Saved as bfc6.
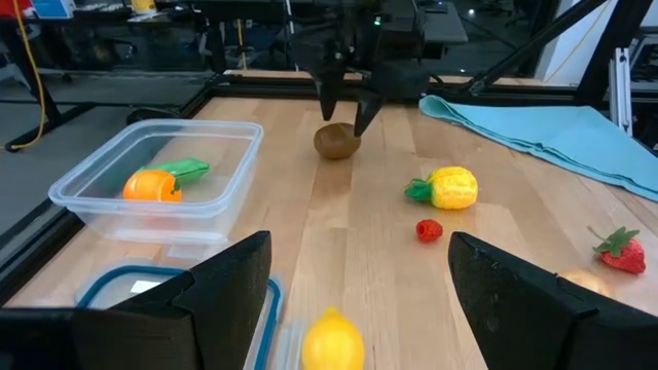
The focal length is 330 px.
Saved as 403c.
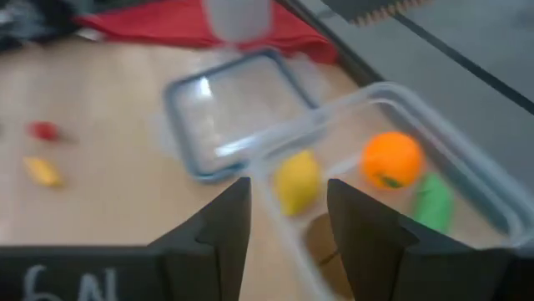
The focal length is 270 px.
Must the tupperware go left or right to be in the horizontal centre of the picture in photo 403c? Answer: Left.
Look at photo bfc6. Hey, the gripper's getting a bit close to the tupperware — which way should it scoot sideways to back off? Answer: Right.
